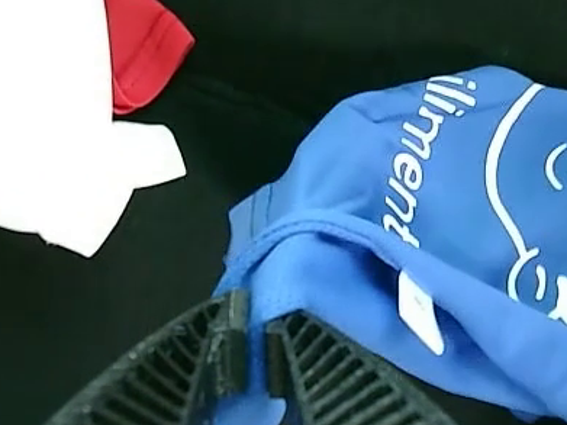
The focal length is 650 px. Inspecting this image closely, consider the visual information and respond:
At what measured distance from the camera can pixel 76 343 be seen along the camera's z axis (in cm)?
31.0

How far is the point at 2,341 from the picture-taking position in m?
0.320

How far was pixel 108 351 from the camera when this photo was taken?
303 millimetres

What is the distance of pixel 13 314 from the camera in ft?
1.052

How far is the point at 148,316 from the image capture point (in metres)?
0.301

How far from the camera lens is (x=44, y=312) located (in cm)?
31.7

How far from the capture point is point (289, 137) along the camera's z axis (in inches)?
11.66

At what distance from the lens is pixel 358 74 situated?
0.292 meters

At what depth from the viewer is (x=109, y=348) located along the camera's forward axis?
0.303 m
